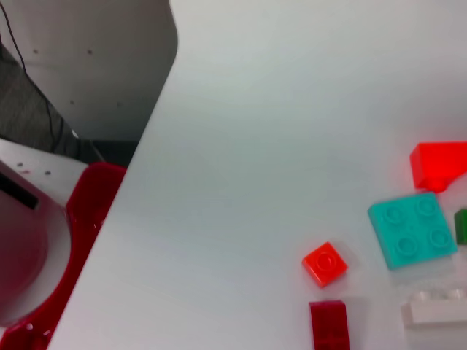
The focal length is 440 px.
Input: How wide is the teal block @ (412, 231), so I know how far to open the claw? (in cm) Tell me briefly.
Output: Width-wise, the teal block @ (412, 231) comes in at 3.2 centimeters.
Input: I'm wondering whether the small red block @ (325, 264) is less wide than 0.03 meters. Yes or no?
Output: yes
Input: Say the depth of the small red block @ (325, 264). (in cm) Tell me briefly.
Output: The small red block @ (325, 264) lies at roughly 20.3 centimeters from the camera.
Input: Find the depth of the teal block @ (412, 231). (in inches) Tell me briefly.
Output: The teal block @ (412, 231) appears at a camera distance of 8.1 inches.
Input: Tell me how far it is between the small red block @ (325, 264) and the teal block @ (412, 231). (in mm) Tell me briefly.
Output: The small red block @ (325, 264) and the teal block @ (412, 231) sit about 44 millimeters from each other.
